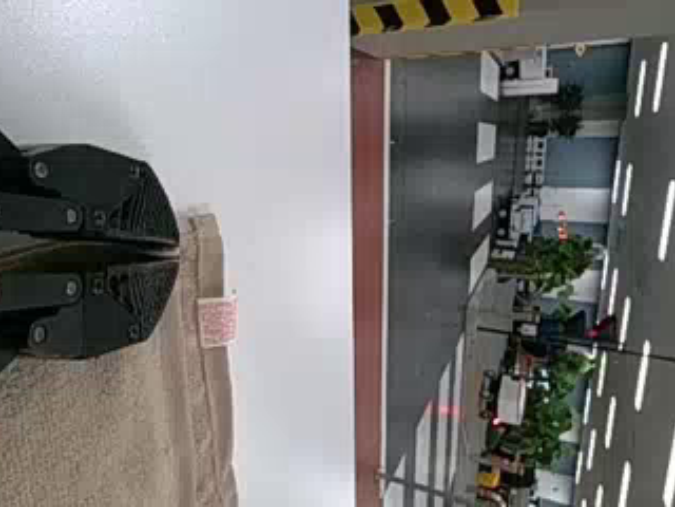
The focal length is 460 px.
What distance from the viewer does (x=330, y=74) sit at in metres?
0.353

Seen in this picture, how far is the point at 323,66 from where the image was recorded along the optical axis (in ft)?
1.125

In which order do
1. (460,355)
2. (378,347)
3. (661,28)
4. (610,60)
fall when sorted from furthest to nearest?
(610,60), (460,355), (378,347), (661,28)

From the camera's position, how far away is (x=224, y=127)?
0.251 metres

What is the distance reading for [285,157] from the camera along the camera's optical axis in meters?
0.309

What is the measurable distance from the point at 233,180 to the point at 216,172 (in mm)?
15

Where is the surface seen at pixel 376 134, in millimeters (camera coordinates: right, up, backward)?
(236, 728, -2790)

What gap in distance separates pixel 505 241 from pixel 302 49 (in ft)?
30.559

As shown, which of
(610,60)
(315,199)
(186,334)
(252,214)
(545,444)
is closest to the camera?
(186,334)

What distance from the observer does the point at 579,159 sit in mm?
13580

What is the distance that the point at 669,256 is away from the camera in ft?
22.727

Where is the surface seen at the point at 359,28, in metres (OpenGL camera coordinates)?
(0.092, 0.949, -1.918)

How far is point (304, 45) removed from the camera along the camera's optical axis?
1.038 ft

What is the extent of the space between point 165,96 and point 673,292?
799.6 cm

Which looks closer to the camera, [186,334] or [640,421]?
[186,334]

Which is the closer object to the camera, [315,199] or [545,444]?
[315,199]

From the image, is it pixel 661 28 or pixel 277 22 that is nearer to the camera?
pixel 277 22

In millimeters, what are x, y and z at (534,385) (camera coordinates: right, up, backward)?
(5009, -3356, -11654)

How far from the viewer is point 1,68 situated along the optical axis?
14.7cm

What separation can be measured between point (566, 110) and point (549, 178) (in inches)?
78.58

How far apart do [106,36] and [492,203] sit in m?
8.507

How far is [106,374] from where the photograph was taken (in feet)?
0.624

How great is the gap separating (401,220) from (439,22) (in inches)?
68.95
